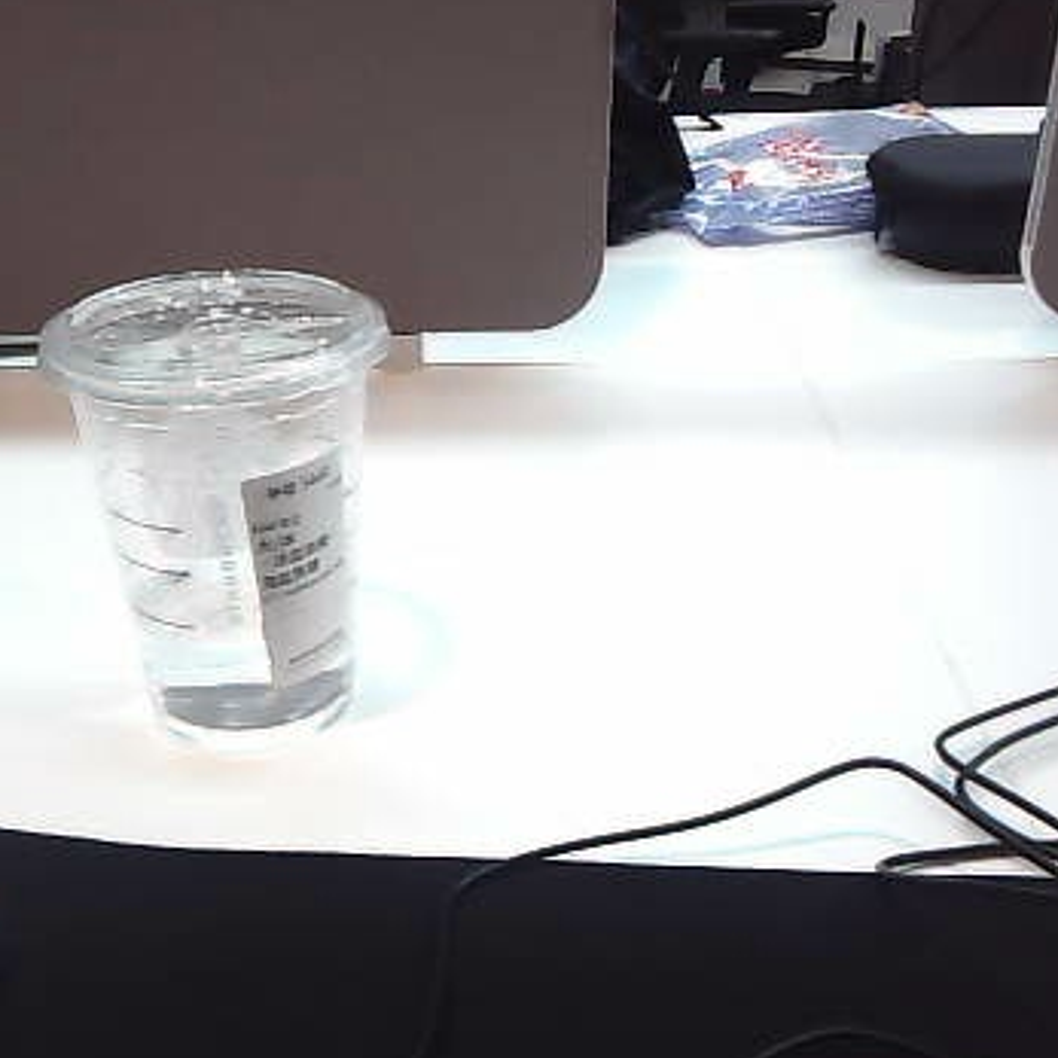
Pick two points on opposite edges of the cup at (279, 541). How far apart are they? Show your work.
Actual size: about 14.0 cm
Endpoints: (189, 272), (337, 714)
Size in the image = sqrt((337 - 189)^2 + (714 - 272)^2) = 466 px
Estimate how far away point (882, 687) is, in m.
0.437
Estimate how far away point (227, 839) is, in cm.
38.2
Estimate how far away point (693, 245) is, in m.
0.925
